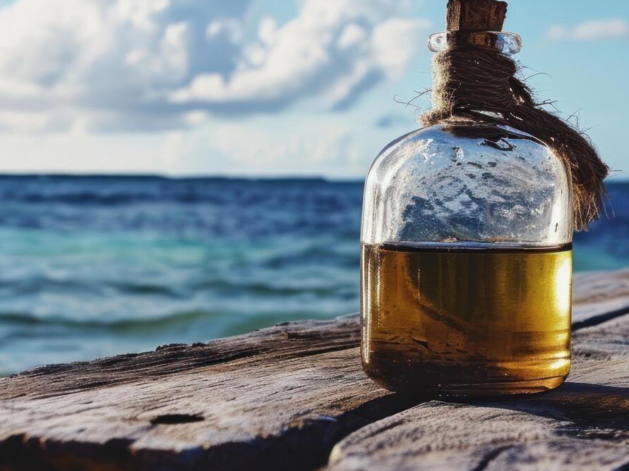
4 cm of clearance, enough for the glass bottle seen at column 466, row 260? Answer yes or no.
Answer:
No.
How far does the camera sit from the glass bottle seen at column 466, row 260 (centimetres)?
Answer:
Maybe 50.7 cm.
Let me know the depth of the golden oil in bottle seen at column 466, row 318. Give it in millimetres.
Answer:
It's 507 mm away.
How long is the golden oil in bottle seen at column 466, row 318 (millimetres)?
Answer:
around 79 mm
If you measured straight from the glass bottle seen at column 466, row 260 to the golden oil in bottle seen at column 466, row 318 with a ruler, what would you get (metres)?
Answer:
Estimated: 0.021 m.
